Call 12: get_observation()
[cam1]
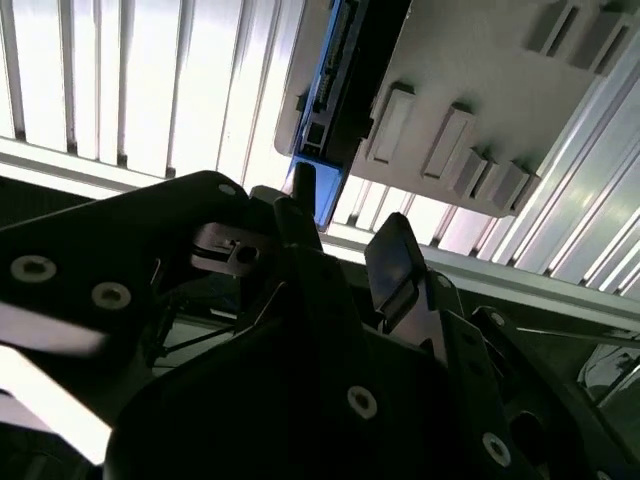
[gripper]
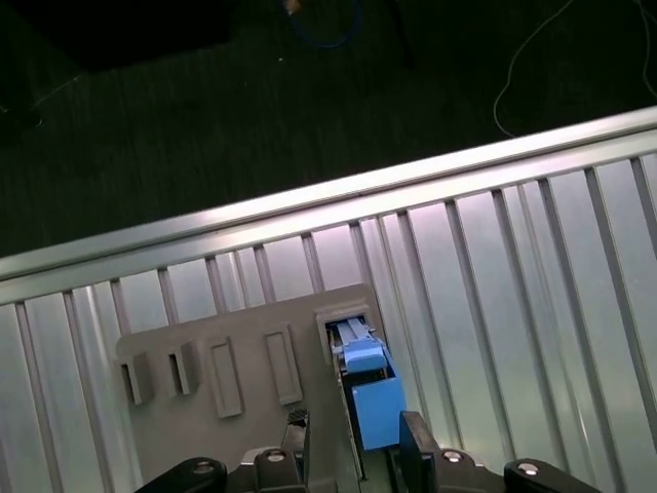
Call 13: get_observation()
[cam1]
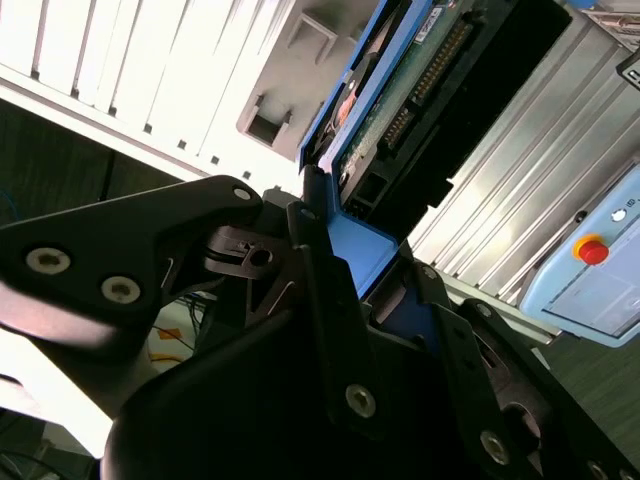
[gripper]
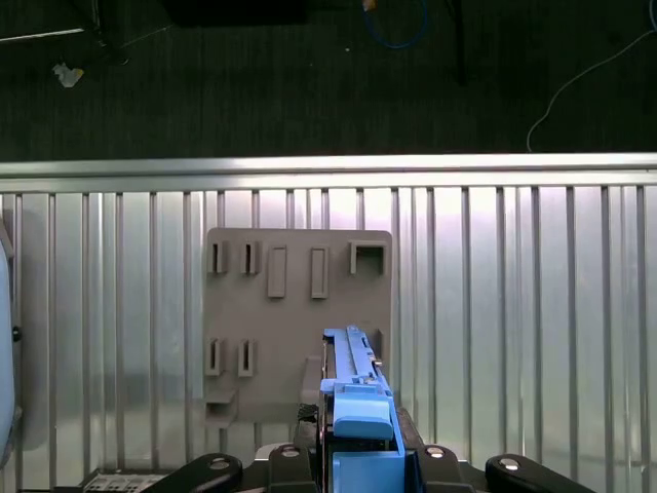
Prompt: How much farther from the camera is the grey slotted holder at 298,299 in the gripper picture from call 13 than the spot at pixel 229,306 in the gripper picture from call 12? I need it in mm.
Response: 127mm.

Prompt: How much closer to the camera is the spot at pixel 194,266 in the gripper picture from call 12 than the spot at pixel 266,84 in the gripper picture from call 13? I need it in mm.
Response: 968mm.

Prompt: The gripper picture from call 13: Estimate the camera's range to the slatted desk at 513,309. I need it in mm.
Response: About 459mm.

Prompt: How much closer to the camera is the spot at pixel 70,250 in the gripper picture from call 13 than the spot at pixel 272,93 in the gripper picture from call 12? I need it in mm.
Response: 700mm.

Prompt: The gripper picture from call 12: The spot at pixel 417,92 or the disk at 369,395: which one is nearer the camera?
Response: The disk at 369,395.

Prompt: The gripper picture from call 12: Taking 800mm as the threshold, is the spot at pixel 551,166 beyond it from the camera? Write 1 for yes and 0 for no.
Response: 0

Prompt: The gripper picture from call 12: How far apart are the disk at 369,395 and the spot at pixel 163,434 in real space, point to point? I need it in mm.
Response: About 220mm.

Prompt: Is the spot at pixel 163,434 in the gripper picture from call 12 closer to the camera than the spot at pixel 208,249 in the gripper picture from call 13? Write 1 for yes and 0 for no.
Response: 1

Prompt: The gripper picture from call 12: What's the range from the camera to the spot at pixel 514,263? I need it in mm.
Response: About 330mm.

